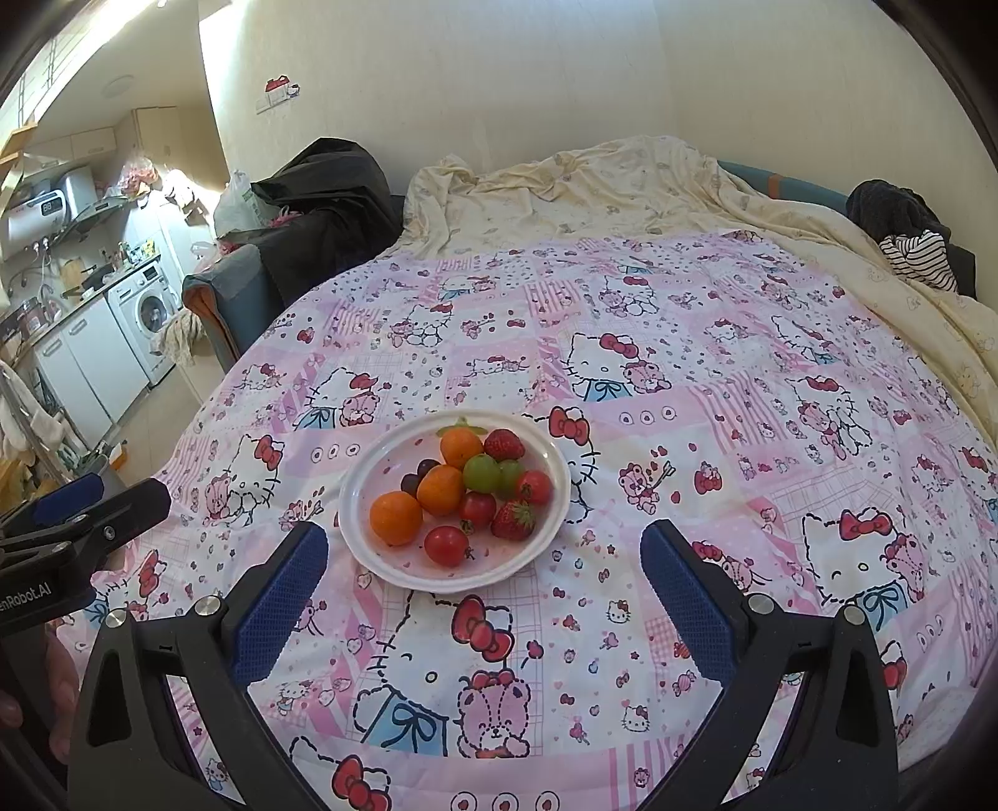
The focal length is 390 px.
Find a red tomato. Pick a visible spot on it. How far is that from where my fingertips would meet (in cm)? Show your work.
Where the fingertips would meet: pixel (486, 520), depth ~ 12.9 cm
Red tomato: pixel (445, 544), depth ~ 28.0 cm
Ahead = object depth - fingertip depth = 28.0 - 12.9 = 15.1 cm
Right of the fingertips ~ -3.0 cm
Down from the fingertips ~ 6.2 cm
Total distance = sqrt(ahead**2 + right**2 + down**2) = sqrt(15.1**2 + (-3.0)**2 + 6.2**2) = 16.6 cm
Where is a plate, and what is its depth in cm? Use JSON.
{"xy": [379, 468], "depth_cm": 36.2}
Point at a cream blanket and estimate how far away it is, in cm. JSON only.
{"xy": [635, 187], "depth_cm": 112.7}
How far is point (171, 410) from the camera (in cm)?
166.8
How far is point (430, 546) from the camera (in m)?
0.282
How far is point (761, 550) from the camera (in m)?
0.219
